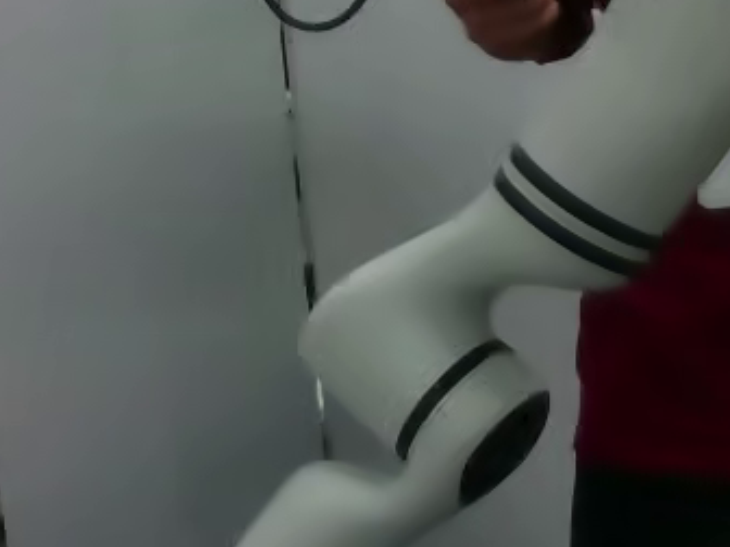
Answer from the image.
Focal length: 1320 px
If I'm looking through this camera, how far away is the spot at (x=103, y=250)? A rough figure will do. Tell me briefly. 1.5 metres, roughly.
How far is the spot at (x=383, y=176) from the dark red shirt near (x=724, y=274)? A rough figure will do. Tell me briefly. About 0.6 metres, straight-line.
